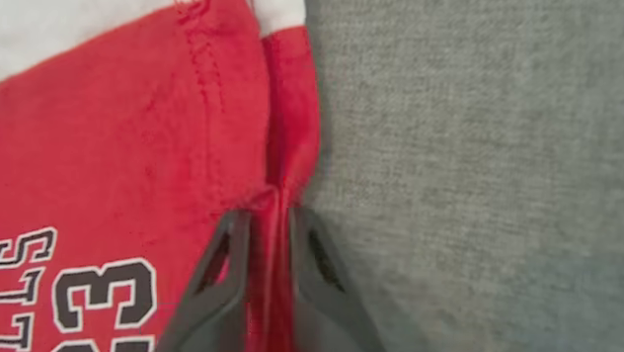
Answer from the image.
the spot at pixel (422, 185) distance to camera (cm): 9.8
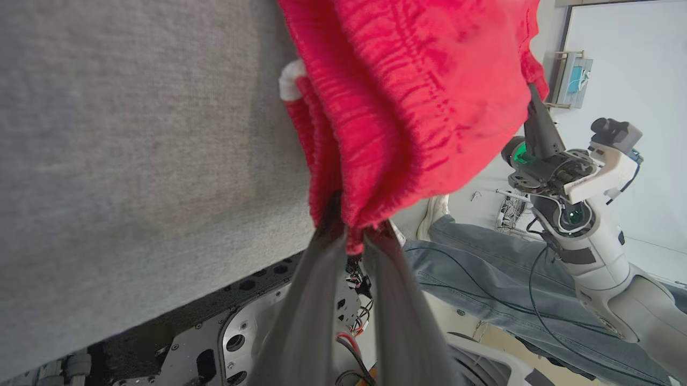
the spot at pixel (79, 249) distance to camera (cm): 6.7
